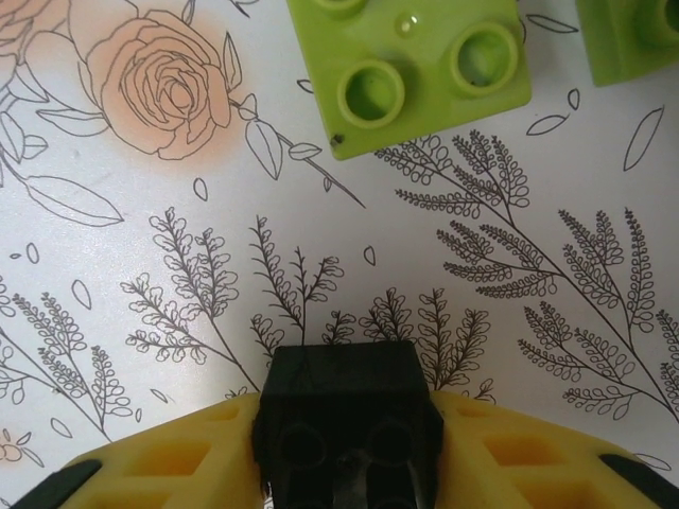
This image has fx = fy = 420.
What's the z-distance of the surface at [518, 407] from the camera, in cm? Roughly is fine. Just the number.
10
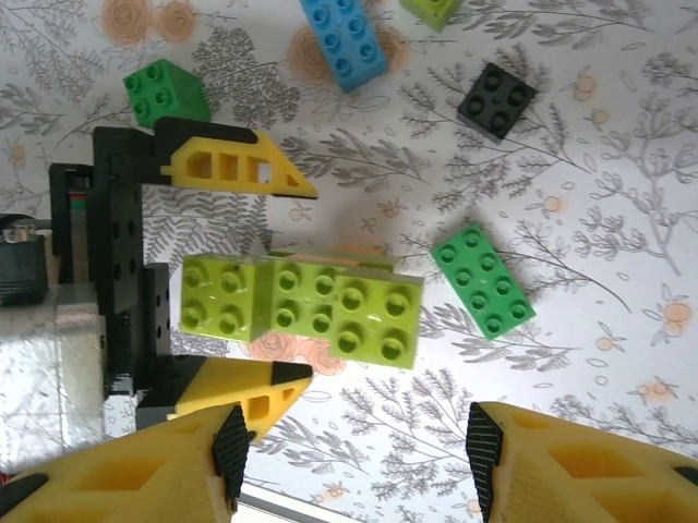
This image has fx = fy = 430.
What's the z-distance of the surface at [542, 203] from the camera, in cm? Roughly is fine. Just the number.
25
